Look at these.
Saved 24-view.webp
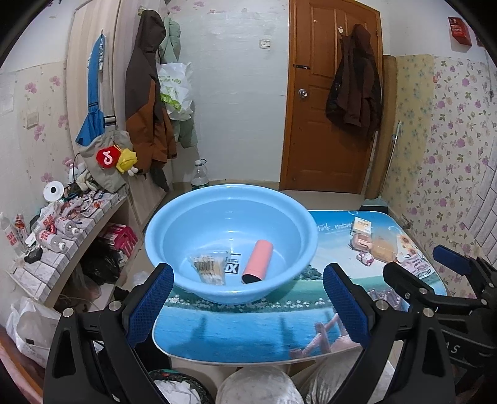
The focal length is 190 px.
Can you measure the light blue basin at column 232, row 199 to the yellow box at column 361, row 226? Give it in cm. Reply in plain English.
A string stretched from the light blue basin at column 232, row 199 to the yellow box at column 361, row 226 would measure 30.9 centimetres.
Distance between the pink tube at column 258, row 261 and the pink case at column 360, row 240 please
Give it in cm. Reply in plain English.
The estimated distance from the pink case at column 360, row 240 to the pink tube at column 258, row 261 is 22.7 centimetres.
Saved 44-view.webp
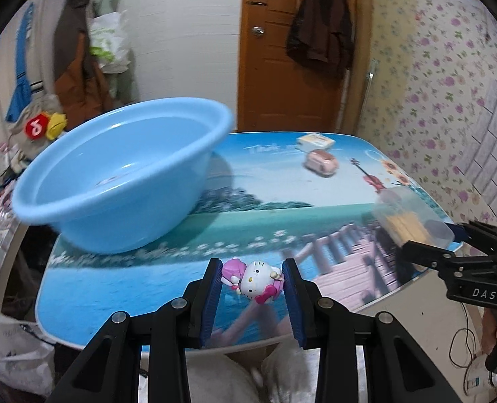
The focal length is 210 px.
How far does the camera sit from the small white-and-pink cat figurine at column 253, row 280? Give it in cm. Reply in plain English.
The camera sees the small white-and-pink cat figurine at column 253, row 280 at a depth of 10.5 centimetres.
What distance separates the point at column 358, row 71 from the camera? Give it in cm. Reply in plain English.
The camera sees the point at column 358, row 71 at a depth of 119.3 centimetres.
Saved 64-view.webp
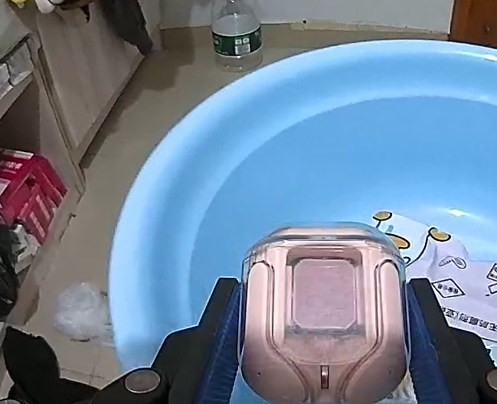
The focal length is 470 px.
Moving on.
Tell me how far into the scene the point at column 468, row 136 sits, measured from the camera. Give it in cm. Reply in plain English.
Looking through the camera, the point at column 468, row 136 is about 23.7 centimetres away.
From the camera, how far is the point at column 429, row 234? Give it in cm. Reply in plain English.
The point at column 429, row 234 is at a depth of 22.1 centimetres.
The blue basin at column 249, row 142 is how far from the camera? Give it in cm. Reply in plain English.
The depth of the blue basin at column 249, row 142 is 21.3 centimetres.
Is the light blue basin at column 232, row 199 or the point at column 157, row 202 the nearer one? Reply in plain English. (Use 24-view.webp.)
Of the light blue basin at column 232, row 199 and the point at column 157, row 202, nearest the camera position is the light blue basin at column 232, row 199.
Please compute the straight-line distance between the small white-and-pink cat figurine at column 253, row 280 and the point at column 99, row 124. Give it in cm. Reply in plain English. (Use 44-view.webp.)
A straight line from the small white-and-pink cat figurine at column 253, row 280 to the point at column 99, row 124 would be 30.9 centimetres long.
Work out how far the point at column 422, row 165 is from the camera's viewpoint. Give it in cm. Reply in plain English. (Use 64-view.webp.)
The point at column 422, row 165 lies at roughly 24.7 centimetres from the camera.
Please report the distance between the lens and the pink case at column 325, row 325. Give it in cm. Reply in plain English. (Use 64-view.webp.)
The distance between the lens and the pink case at column 325, row 325 is 10.0 centimetres.
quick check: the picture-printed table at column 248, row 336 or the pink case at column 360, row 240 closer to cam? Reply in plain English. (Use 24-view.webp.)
Comparing the picture-printed table at column 248, row 336 with the pink case at column 360, row 240, the nearer to the camera is the picture-printed table.
